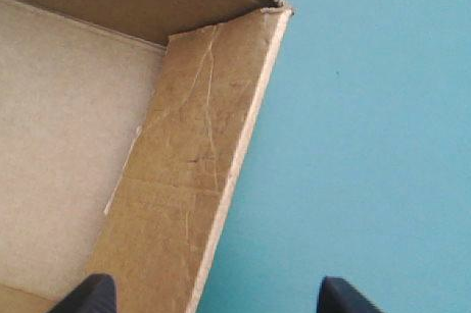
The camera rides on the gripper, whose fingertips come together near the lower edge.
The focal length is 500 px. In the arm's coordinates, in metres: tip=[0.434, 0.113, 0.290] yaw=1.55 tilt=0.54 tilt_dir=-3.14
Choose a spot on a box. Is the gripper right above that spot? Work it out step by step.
Box: at (74, 98)
Where the gripper would land: (214, 287)
Offset right in the picture ≈ -0.087 m
Offset up in the picture ≈ 0.112 m
Picture right, in the arm's axes = (cos(yaw), sin(yaw)) = (cos(1.55), sin(1.55)) = (0.021, 1.000)
Picture up, in the arm's axes = (-sin(yaw), cos(yaw)) = (-1.000, 0.021)
Move = offset right * picture right + offset up * picture up = -0.087 * (0.021, 1.000) + 0.112 * (-1.000, 0.021) = (-0.114, -0.085) m
Goal = tip + move = (0.434, 0.113) + (-0.114, -0.085) = (0.320, 0.028) m
Length of the move = sqrt((-0.114)^2 + (-0.085)^2) = 0.142 m
Lined up (within 0.02 m)? 0.142 >= 0.02, so no
